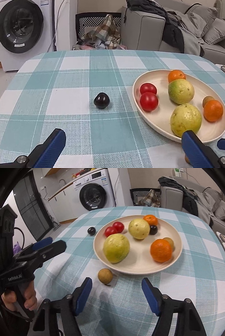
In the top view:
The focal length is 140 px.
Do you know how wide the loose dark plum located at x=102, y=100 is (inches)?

To fit around the loose dark plum located at x=102, y=100, the fingers should spread 1.2 inches.

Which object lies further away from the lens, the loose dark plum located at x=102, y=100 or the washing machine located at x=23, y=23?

Of the pair the loose dark plum located at x=102, y=100 and the washing machine located at x=23, y=23, the one farther out is the washing machine.

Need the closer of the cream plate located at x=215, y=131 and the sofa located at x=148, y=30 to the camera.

In the comparison between the cream plate located at x=215, y=131 and the sofa located at x=148, y=30, the closer to the camera is the cream plate.

